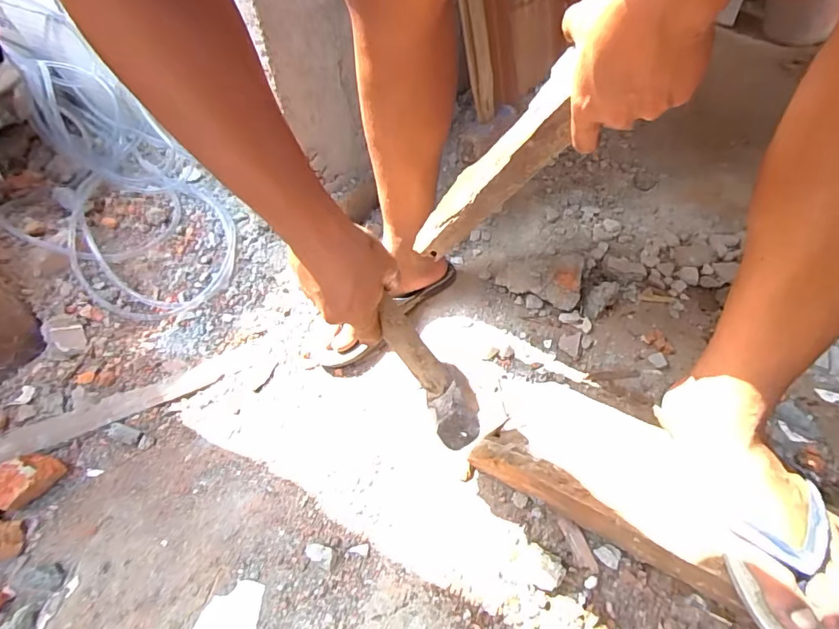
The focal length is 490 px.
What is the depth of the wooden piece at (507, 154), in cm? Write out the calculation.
Edge pixels: (576, 59), (413, 250)
Real size ≈ 25.6 cm
Size in pixels = √((576 − 413)² + (250 − 59)²) = 251 px
Depth = focal length × real size ÷ size in pixels = 490 × 25.6 ÷ 251 = 50.0 cm
